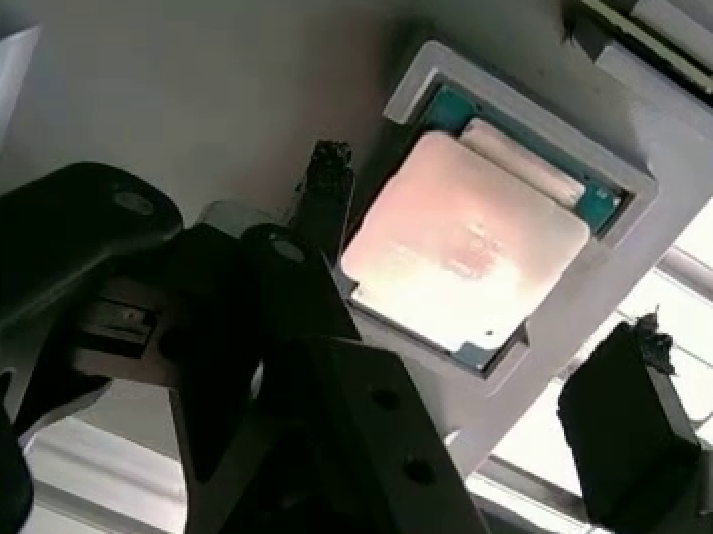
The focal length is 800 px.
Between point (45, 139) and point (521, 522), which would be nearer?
point (521, 522)

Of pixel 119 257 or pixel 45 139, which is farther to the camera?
pixel 45 139

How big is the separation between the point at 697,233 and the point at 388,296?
7.6 centimetres

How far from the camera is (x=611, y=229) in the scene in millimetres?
166

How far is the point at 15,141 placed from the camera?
18.1cm

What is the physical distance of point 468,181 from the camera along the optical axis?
0.161 meters

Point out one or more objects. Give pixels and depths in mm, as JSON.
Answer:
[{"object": "cpu", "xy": [460, 245], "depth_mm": 168}, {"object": "tray", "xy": [221, 17], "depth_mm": 165}]

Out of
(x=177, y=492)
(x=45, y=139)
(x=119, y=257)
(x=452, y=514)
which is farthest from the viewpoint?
(x=177, y=492)

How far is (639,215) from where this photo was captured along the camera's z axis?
0.539ft

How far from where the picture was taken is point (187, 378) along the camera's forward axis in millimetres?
108

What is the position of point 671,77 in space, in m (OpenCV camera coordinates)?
(0.057, -0.034, 0.142)

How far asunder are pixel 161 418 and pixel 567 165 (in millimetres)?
126

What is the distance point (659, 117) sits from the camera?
0.166m

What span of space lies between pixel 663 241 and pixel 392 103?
2.84 inches

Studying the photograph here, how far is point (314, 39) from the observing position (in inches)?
6.51

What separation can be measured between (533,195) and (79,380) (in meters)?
0.097

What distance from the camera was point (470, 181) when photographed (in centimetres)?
16.1

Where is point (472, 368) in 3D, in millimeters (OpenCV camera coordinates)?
(28, 24, 187)
